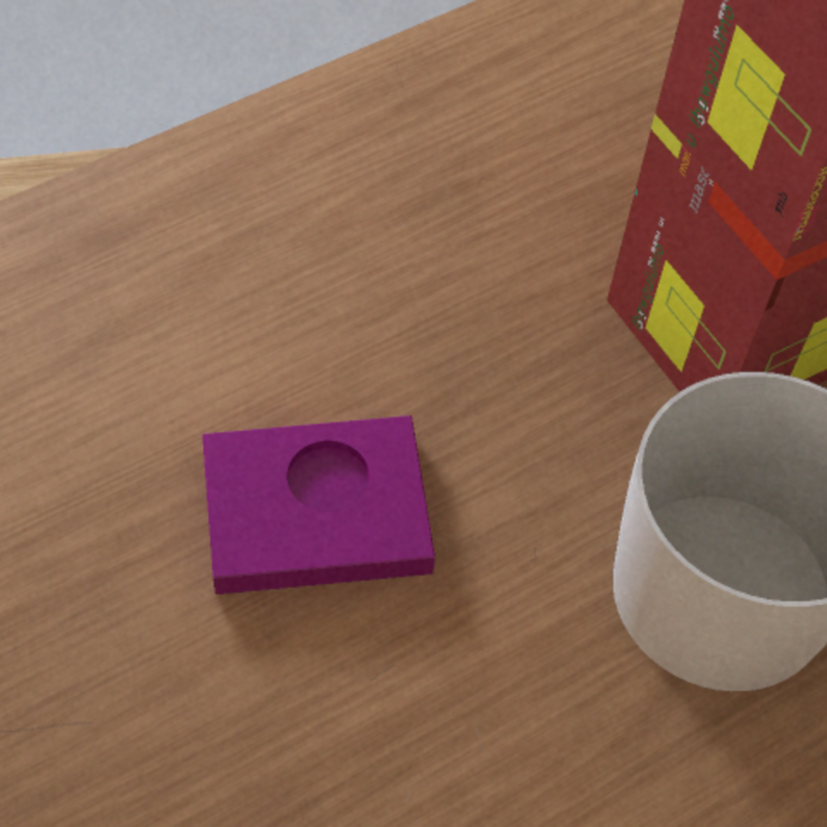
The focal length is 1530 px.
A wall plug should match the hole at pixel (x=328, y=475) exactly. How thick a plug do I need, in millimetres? ~26 millimeters.
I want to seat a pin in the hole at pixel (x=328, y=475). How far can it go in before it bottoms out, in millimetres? ~4 millimeters.
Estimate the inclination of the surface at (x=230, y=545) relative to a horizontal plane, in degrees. ~0 deg.
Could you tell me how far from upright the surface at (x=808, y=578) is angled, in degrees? ~90 deg.
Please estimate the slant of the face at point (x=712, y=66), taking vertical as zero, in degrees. ~0 deg.
